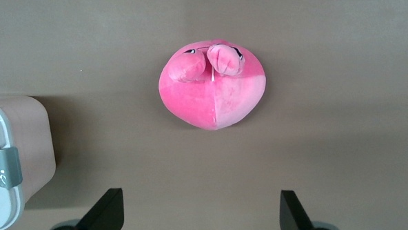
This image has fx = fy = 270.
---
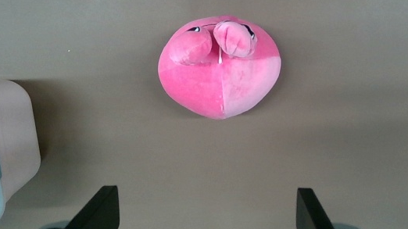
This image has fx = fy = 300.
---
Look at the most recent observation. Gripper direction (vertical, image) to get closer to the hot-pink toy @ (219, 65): up.
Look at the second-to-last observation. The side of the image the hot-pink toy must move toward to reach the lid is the left.
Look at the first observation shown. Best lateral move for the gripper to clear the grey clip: right.
